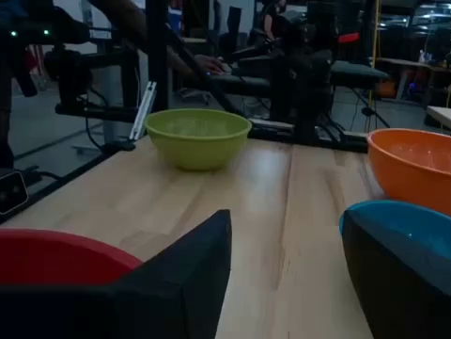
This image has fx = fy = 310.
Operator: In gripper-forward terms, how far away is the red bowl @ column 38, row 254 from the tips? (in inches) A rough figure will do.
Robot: 3 in
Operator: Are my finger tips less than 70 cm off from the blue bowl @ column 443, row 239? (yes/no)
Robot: Yes
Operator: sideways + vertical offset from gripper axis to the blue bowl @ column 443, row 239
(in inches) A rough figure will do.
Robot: 8 in to the right and 5 in down
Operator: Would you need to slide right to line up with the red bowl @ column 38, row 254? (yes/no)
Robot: No
